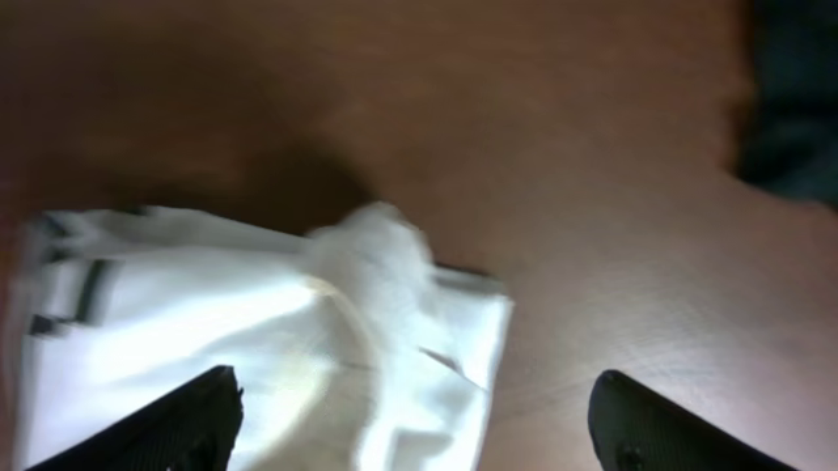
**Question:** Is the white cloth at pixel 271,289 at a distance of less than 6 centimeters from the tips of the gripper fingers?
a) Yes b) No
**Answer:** b

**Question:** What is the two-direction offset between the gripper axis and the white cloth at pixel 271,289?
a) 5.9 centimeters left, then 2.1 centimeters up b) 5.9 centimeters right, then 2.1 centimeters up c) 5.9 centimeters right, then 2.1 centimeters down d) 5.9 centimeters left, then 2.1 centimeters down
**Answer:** d

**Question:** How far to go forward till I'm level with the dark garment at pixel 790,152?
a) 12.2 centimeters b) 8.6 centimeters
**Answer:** a

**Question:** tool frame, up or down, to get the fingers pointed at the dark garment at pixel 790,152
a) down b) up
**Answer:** b

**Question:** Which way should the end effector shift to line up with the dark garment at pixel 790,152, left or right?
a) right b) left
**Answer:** a

